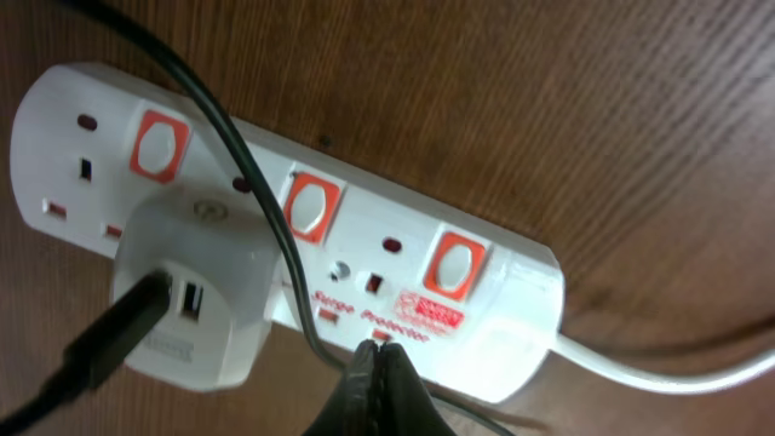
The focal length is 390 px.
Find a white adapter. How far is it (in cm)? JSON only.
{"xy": [195, 236], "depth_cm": 10.7}
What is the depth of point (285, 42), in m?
0.135
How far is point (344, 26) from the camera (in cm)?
13.1
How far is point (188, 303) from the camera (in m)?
0.113
